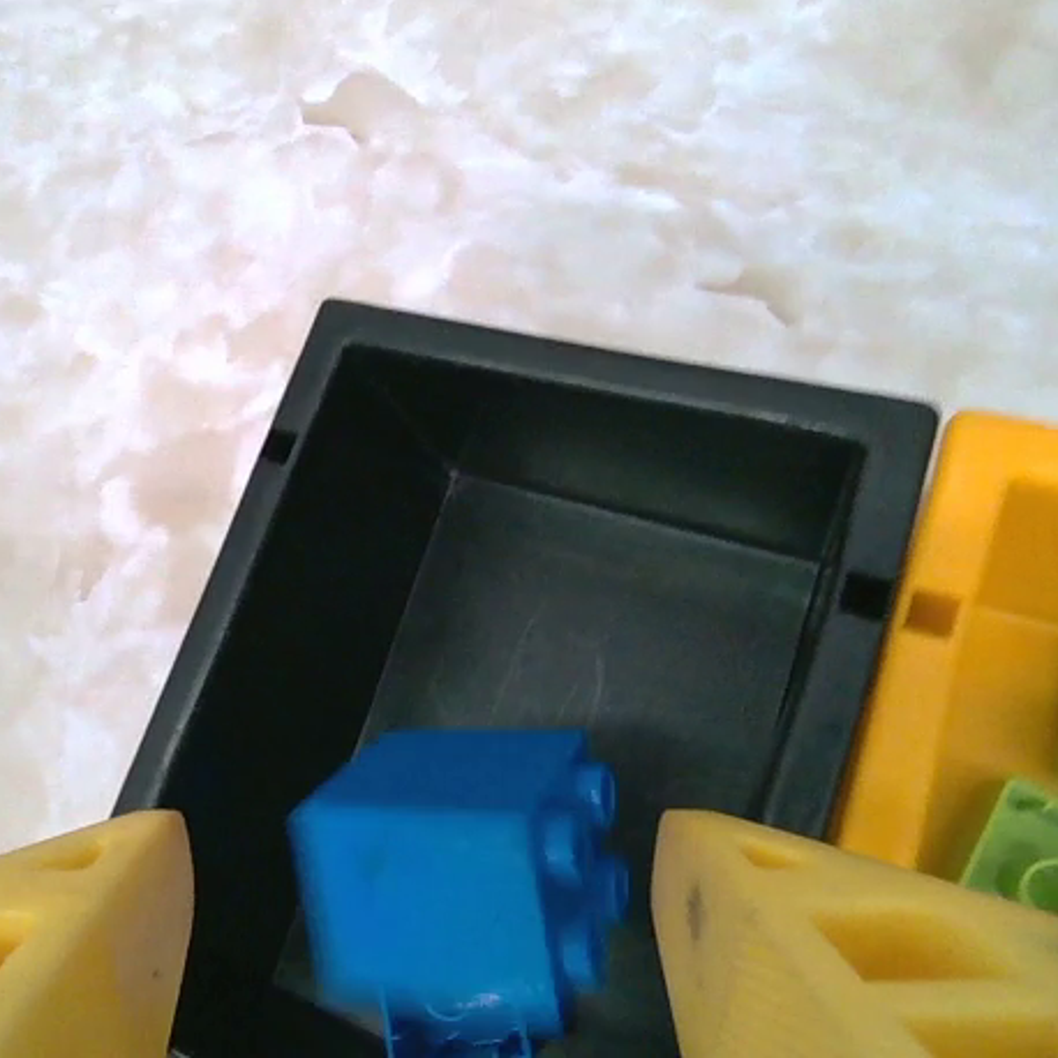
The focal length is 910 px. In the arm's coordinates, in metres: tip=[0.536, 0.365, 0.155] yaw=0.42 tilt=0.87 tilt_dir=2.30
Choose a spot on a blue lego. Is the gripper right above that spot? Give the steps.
Blue lego: pixel (453, 881)
Going straight down, the gripper lands at: (522, 857)
Error right in the picture ≈ -0.011 m
Error up in the picture ≈ -0.004 m
Picture right, in the arm's axes = (cos(yaw), sin(yaw)) = (cos(0.42), sin(0.42)) = (0.913, 0.408)
Picture up, in the arm's axes = (-sin(yaw), cos(yaw)) = (-0.408, 0.913)
Move = error right × picture right + error up × picture up = -0.011 × (0.913, 0.408) + (-0.004) × (-0.408, 0.913) = (-0.008, -0.008) m
Target = tip + move = (0.536, 0.365) + (-0.008, -0.008) = (0.528, 0.357) m
Distance to move = √((-0.008)² + (-0.008)²) = 0.011 m
Lined up (within 0.02 m)? 0.011 < 0.02, so yes
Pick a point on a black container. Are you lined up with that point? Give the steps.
Black container: pixel (604, 377)
Going straight down, the gripper lands at: (522, 857)
Error right in the picture ≈ 0.016 m
Error up in the picture ≈ 0.083 m
Picture right, in the arm's axes = (cos(yaw), sin(yaw)) = (cos(0.42), sin(0.42)) = (0.913, 0.408)
Picture up, in the arm's axes = (-sin(yaw), cos(yaw)) = (-0.408, 0.913)
Move = error right × picture right + error up × picture up = 0.016 × (0.913, 0.408) + 0.083 × (-0.408, 0.913) = (-0.019, 0.082) m
Target = tip + move = (0.536, 0.365) + (-0.019, 0.082) = (0.517, 0.447) m
Distance to move = √((-0.019)² + 0.082²) = 0.084 m
Lined up (within 0.02 m)? 0.084 ≥ 0.02, so no
